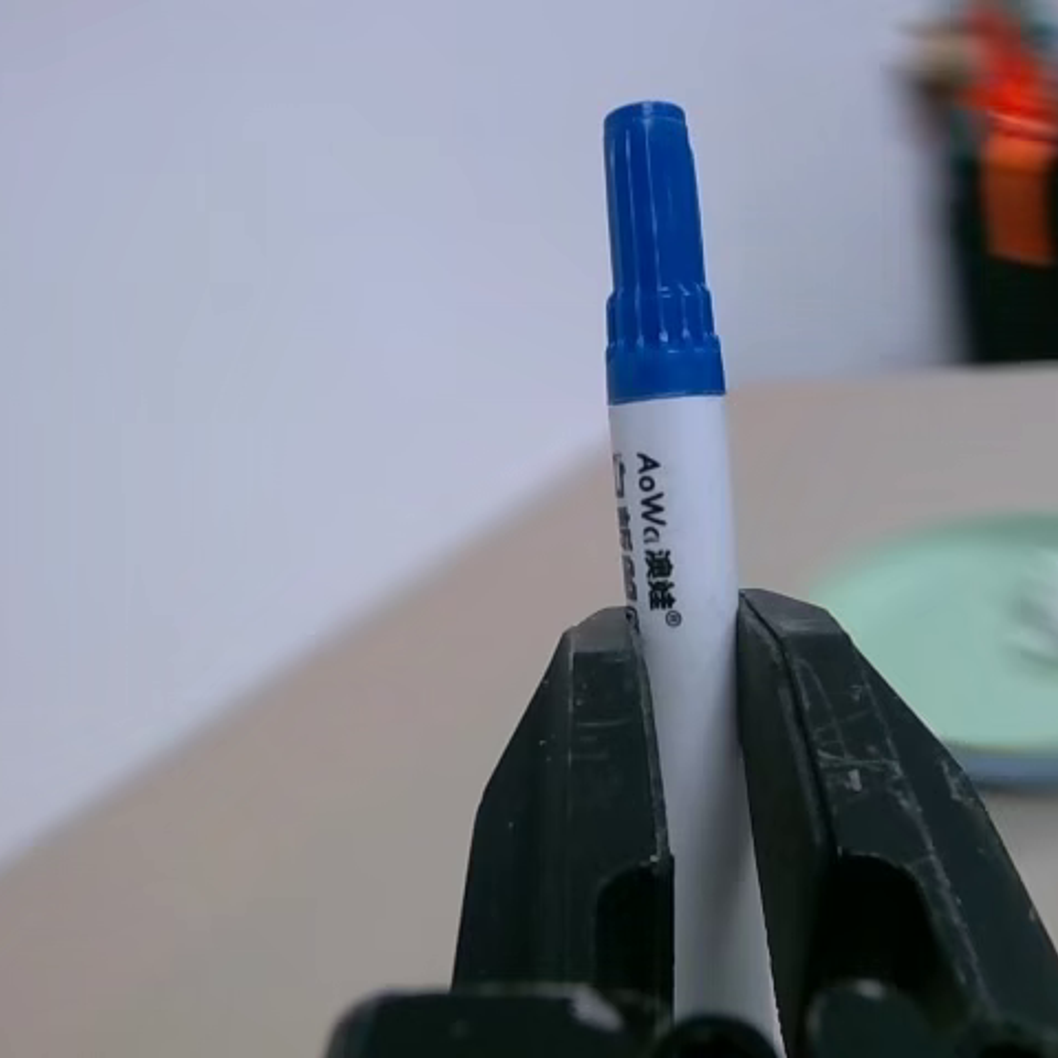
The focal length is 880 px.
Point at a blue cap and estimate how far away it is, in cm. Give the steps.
Pixel: (664, 347)
Edge pixels: (637, 105), (667, 396)
Span in pixels = sqrt((667 - 637)^2 + (396 - 105)^2) = 293 px
True span ≈ 3.1 cm
Distance = focal length * true span / span in pixels = 880 * 3.1 / 293 = 9.3 cm
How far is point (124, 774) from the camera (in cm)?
53.6
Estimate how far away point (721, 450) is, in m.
0.095
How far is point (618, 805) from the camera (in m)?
0.063
